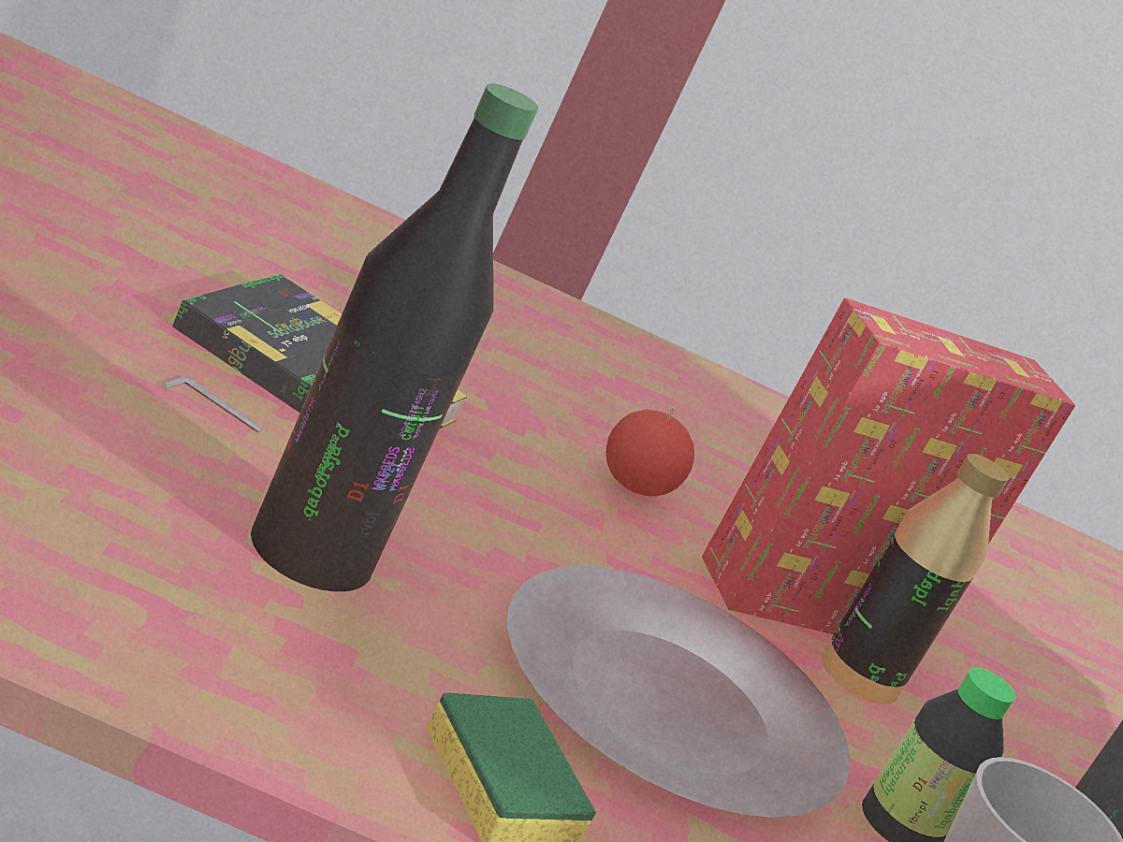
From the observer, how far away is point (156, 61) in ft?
11.702

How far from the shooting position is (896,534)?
118.0cm

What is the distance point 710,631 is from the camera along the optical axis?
1165mm

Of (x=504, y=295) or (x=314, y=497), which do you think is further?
(x=504, y=295)

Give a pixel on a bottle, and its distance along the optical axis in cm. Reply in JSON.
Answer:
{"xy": [915, 585], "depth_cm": 116.2}

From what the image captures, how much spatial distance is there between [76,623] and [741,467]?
66.0 cm

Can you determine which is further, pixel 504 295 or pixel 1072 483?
pixel 1072 483

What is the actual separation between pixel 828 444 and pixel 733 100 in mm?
2323

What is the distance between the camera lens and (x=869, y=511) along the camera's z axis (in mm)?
1208

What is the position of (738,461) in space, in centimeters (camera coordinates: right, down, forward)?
(14.3, 3.3, 145.1)

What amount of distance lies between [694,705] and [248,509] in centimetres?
29.4

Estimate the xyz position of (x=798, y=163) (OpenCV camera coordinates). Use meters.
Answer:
(0.451, -0.490, 3.428)

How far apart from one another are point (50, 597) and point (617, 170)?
1498mm

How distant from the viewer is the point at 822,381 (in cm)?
118.8

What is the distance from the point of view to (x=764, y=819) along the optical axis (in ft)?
3.369

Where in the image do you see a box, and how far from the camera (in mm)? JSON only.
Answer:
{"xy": [873, 458], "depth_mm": 1186}

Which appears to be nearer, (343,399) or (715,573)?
(343,399)

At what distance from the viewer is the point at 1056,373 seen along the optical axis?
3.494m

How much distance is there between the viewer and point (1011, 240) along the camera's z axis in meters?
3.414
